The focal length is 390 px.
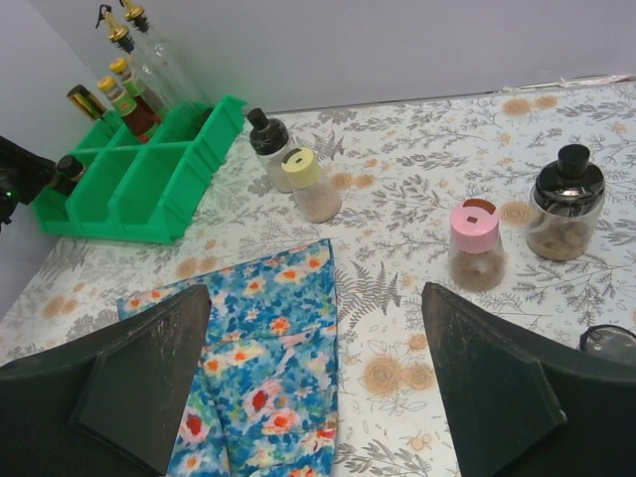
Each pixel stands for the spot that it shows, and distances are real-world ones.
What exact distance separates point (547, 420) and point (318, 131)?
69.4 cm

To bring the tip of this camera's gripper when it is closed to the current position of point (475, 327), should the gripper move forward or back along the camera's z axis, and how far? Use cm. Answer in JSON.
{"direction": "back", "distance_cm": 5.0}

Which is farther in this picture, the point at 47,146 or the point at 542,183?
the point at 47,146

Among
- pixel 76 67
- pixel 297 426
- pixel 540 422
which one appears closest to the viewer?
pixel 540 422

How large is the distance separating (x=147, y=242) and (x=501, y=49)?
67.1 centimetres

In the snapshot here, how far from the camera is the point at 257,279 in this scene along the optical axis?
55.9cm

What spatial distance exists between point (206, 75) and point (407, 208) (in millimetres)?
516

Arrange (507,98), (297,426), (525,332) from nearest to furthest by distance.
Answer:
1. (525,332)
2. (297,426)
3. (507,98)

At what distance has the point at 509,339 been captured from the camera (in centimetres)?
9.0

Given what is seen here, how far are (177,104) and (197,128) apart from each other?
2.31 inches

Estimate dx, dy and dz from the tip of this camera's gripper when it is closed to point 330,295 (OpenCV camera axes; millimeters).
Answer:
(17, 50, 363)

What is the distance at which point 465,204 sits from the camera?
39.9 centimetres

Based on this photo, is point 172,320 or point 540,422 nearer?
point 540,422

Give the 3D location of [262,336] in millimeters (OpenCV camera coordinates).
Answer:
(-72, 121, 506)

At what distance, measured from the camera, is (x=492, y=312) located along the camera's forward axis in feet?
1.43

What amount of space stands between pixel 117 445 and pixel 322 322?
417 millimetres

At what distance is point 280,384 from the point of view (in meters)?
0.45

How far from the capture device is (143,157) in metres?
0.72

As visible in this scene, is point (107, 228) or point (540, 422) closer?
point (540, 422)

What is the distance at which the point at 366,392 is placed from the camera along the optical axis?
434 mm

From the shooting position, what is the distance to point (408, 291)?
48.4cm

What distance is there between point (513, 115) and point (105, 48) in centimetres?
81.6

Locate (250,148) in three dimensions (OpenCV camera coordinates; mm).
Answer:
(-132, -184, 762)

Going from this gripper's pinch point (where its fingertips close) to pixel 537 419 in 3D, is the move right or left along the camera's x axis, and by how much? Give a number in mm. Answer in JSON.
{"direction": "right", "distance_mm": 42}

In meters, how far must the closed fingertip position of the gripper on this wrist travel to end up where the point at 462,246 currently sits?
0.29

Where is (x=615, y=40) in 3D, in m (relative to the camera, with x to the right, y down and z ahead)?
(0.412, -0.281, 0.536)

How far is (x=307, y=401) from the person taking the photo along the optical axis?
17.41 inches
